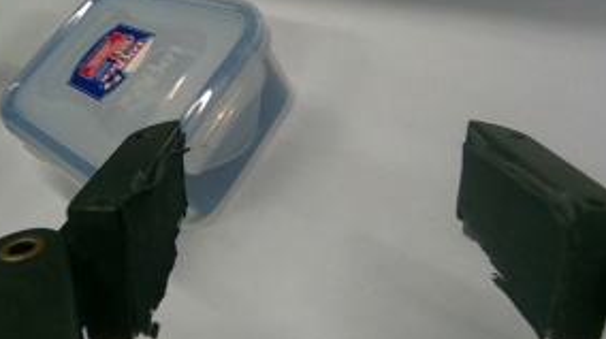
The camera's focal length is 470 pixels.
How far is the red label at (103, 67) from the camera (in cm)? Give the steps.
Real size ≈ 3.7 cm
Opposite edges: (81, 90), (142, 30)
Size in pixels = √((142 - 81)² + (90 - 30)²) = 86 px
Distance = focal length · real size / size in pixels = 470 · 3.7 / 86 = 20.2 cm
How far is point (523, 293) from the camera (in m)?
0.078
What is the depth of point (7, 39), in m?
0.373
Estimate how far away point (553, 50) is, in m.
0.179
